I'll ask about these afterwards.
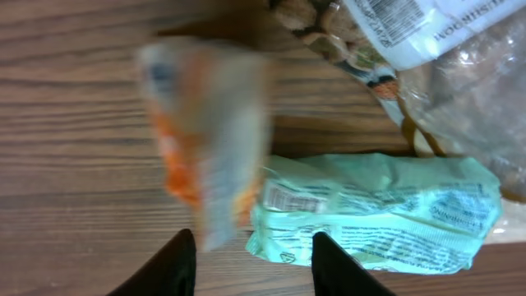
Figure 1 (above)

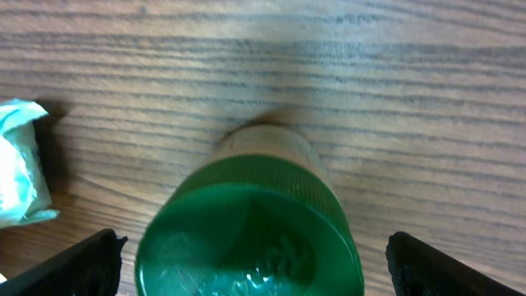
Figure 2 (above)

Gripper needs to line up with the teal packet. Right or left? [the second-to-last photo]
right

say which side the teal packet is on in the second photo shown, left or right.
left

